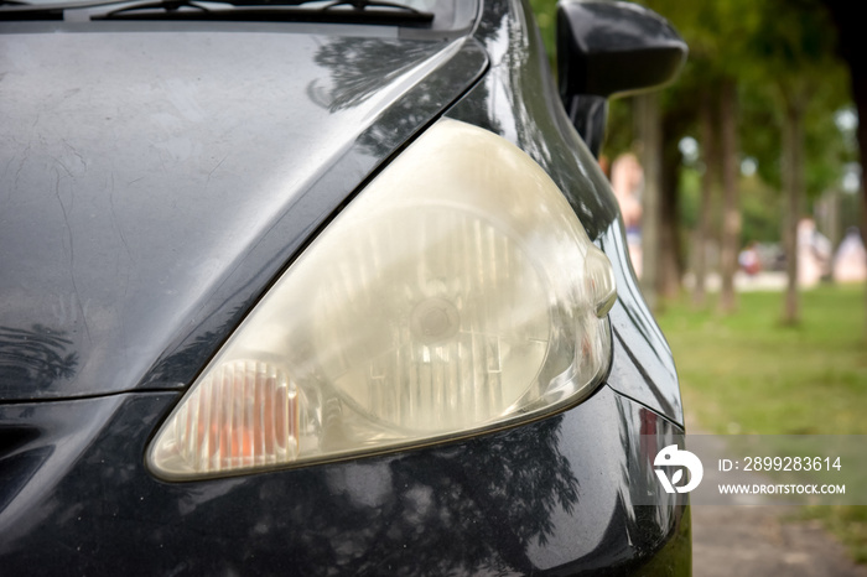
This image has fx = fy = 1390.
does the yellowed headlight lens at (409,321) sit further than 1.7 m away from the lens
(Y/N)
N.
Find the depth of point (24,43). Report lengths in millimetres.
1350
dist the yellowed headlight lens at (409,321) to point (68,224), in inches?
12.7
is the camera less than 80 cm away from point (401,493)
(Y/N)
N.
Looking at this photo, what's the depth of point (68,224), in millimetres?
1266
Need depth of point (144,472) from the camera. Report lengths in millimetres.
1224
